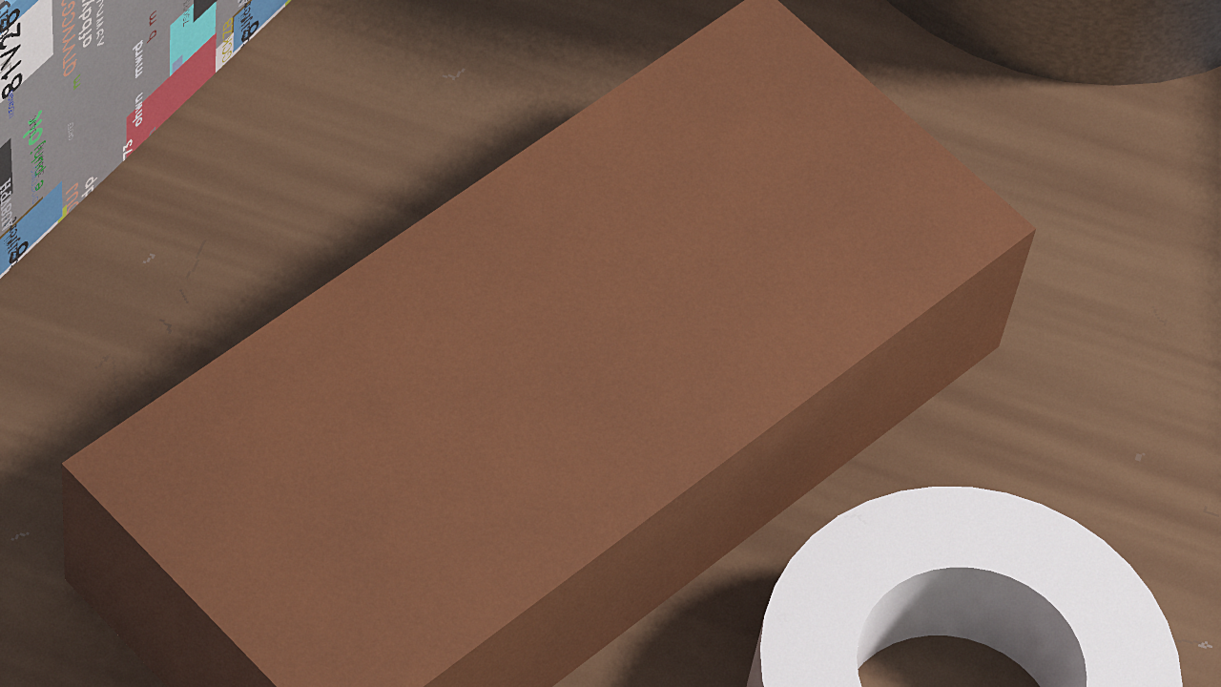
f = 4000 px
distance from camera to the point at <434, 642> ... 20.9 inches
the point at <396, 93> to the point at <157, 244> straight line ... 1.8 inches
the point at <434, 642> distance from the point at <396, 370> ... 1.7 inches
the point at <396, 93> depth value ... 24.4 inches
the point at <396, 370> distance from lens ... 21.8 inches
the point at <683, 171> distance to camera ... 22.8 inches
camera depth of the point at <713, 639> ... 22.5 inches
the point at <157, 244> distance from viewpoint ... 23.6 inches
